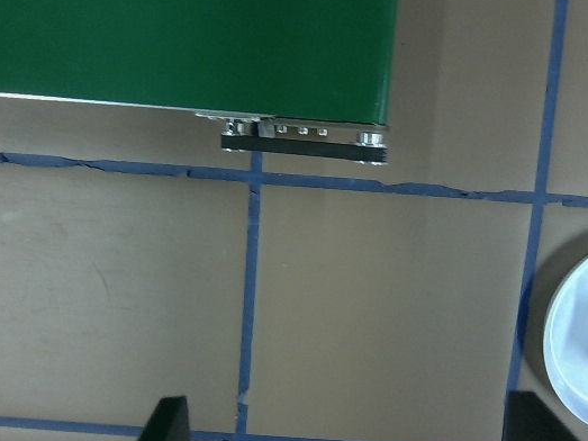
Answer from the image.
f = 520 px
**Question:** the depth at pixel (30, 60)?
**Answer:** 0.359 meters.

**Question:** Which sits further from the lens, pixel (304, 24) or pixel (261, 182)?
**Answer:** Pixel (261, 182).

**Question:** Pixel (409, 226) and pixel (304, 24): distance?
**Answer:** 0.194 meters.

**Question:** Pixel (261, 182) to pixel (30, 60), how far?
**Answer:** 0.192 meters.

**Question:** Compute the depth of pixel (458, 421) in camera coordinates.
**Answer:** 0.484 meters.

